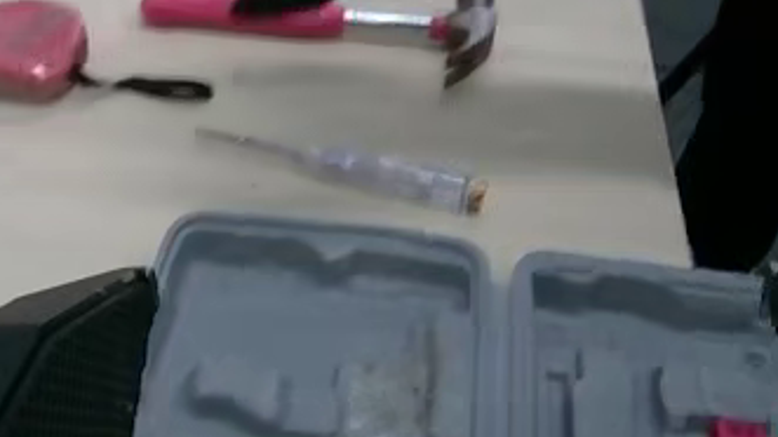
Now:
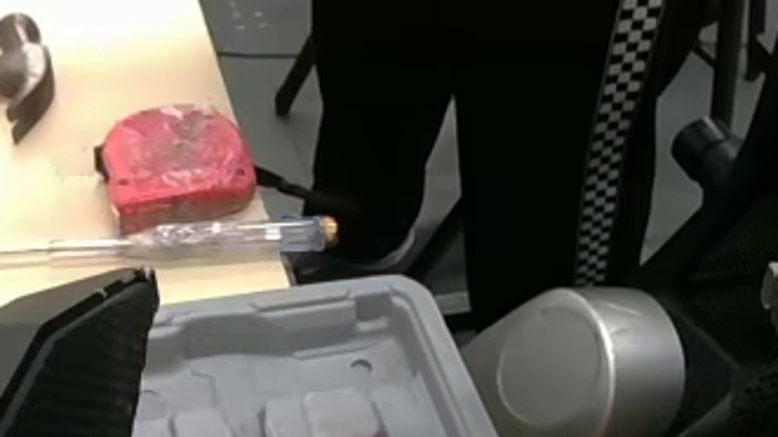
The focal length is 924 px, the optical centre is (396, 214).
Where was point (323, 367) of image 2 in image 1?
[717, 349]
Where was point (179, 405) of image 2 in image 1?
[584, 343]
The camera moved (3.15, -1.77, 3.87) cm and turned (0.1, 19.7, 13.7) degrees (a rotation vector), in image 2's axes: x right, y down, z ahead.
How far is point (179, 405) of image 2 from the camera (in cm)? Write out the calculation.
Match in image 1: (584, 343)
Lens distortion: small
Without the rotation = (584, 343) rotated by (-0.1, -19.7, -13.7) degrees = (291, 333)
Disparity in x = 291 - 179 = 112 px
Pixels from centre = 291 - 396 = -105 px
Depth = (focal length * move right - pixels from centre * move ahead) / disparity = (924 * 3.15 - (-105) * 3.87) / 112 = (2910.6 - (-406.35)) / 112 = 3316.95 / 112 = 29.6 cm
